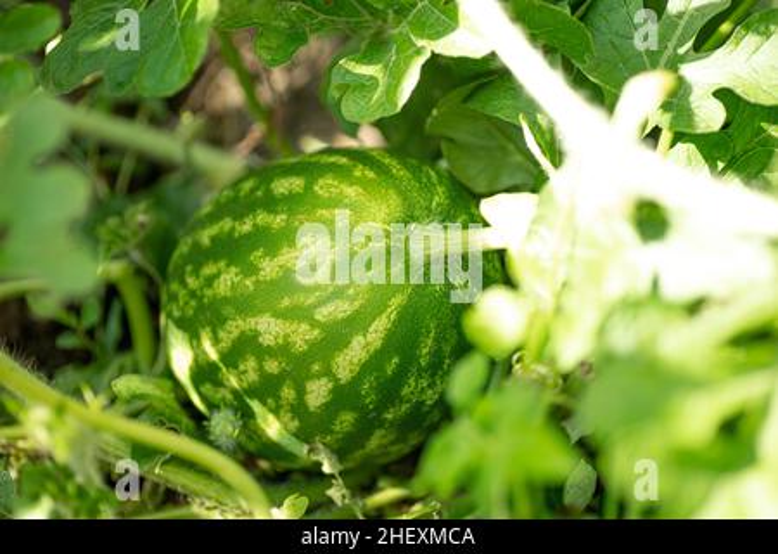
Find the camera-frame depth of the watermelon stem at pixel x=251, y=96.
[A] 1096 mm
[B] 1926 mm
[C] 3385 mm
[A] 1096 mm
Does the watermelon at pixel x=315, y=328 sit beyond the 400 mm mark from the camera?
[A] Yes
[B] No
[A] Yes
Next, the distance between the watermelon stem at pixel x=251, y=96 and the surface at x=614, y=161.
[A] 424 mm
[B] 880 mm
[A] 424 mm
